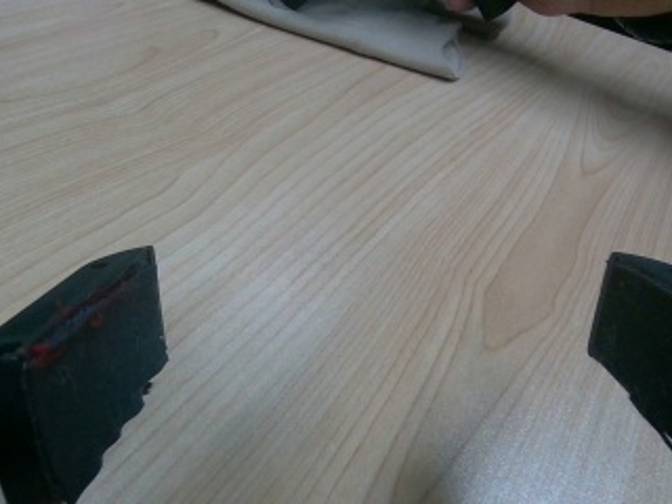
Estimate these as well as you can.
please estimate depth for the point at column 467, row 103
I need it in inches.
10.1 inches or so.

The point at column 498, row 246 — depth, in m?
0.178 meters, roughly.

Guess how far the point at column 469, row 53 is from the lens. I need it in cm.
The depth is 30.7 centimeters.

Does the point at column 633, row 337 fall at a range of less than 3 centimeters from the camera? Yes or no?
No

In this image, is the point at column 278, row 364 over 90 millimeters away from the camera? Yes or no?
Yes

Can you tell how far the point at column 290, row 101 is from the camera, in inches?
Roughly 9.1 inches.

